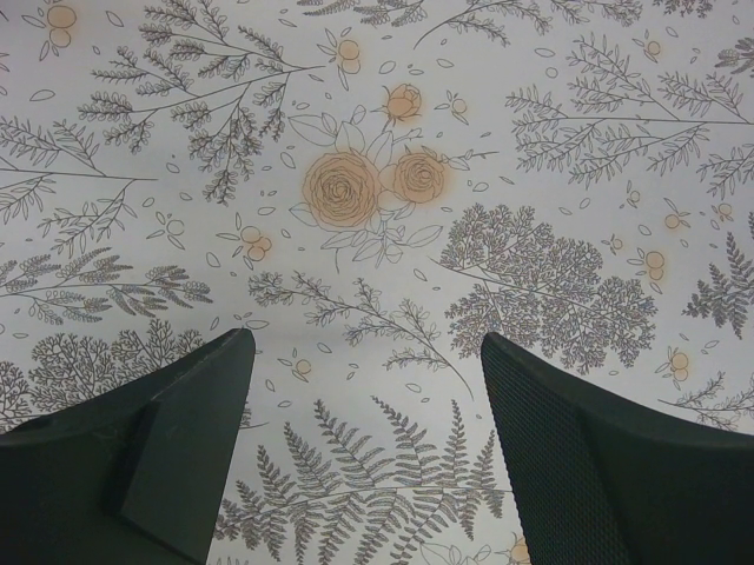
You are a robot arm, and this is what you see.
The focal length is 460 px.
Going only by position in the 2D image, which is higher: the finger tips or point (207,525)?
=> The finger tips.
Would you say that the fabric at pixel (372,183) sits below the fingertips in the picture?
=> No.
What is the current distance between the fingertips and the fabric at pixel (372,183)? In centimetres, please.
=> 11.4 centimetres.
